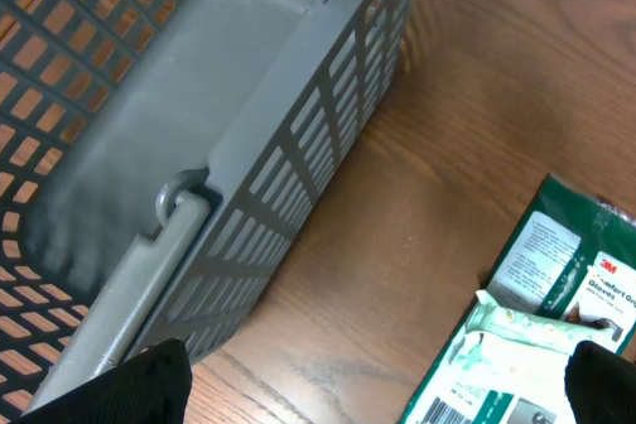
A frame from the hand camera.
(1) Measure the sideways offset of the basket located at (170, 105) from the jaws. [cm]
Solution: left 21 cm
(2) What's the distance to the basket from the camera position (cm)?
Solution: 41 cm
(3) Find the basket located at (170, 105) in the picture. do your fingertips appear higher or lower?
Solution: lower
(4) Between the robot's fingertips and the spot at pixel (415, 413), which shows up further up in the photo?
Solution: the robot's fingertips
